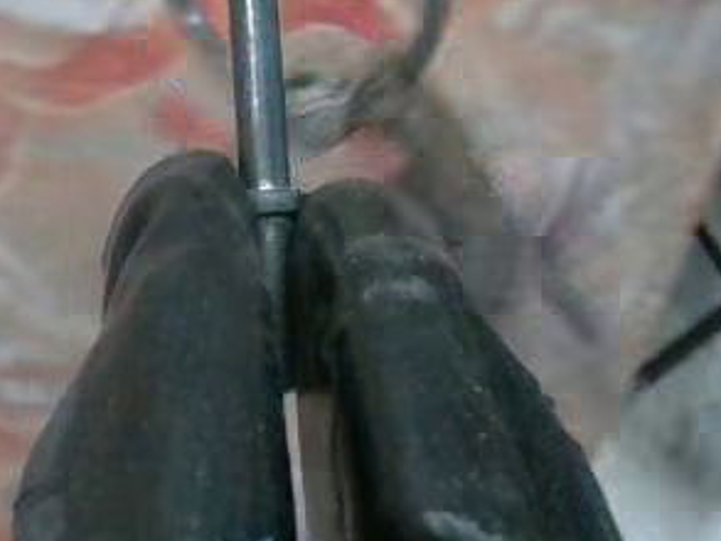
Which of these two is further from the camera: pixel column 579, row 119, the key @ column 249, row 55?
Pixel column 579, row 119, it's more distant.

